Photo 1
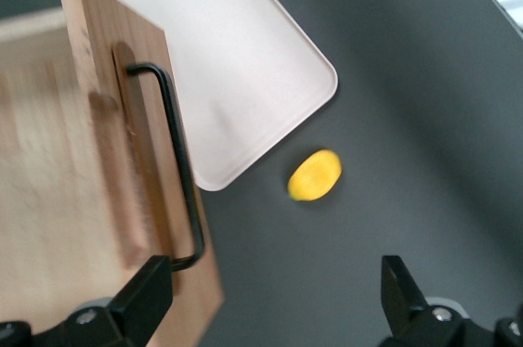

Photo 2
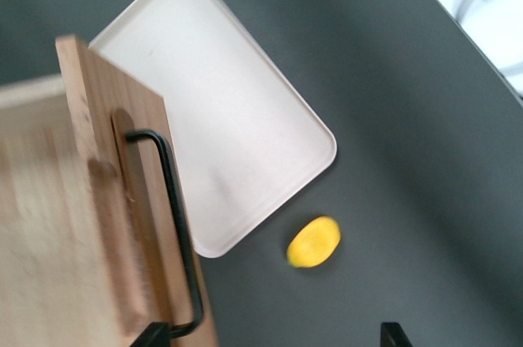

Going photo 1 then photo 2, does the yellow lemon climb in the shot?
no

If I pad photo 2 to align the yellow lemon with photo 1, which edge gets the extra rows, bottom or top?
bottom

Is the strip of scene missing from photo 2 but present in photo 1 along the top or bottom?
bottom

